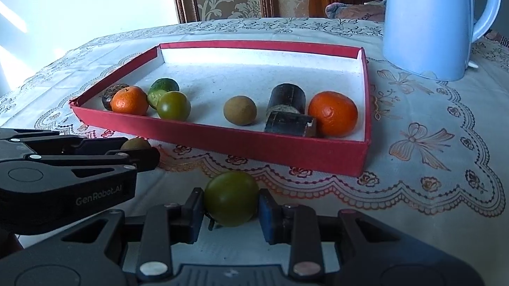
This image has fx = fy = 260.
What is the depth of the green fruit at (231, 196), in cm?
13.7
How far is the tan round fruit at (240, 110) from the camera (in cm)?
23.6
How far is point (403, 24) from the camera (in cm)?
28.3
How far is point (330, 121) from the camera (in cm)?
19.4
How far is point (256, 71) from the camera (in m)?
0.336
